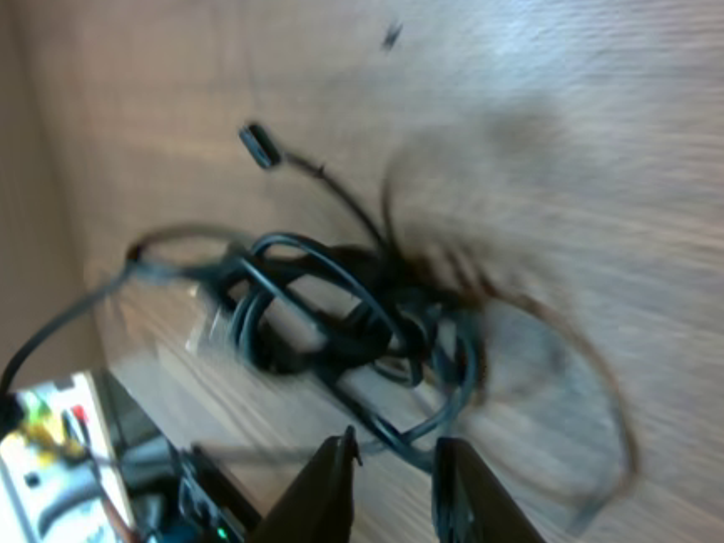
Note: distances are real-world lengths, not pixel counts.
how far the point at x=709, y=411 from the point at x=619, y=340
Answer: 34 millimetres.
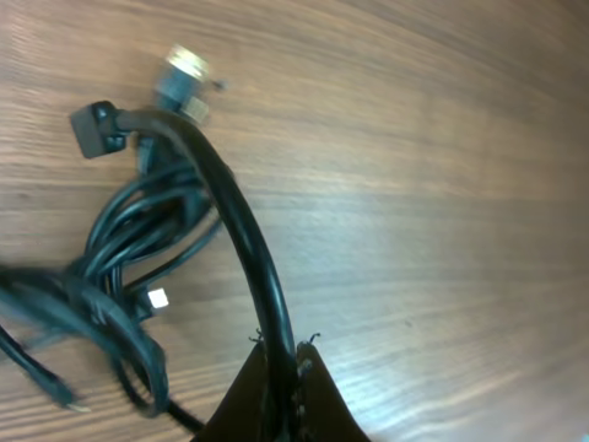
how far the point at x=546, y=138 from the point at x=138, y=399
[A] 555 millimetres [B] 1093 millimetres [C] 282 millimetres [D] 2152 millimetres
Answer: A
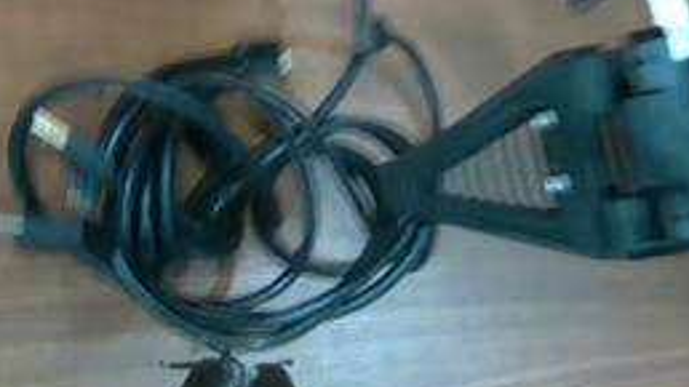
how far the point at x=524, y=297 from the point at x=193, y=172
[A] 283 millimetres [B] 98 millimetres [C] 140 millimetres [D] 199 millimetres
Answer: D
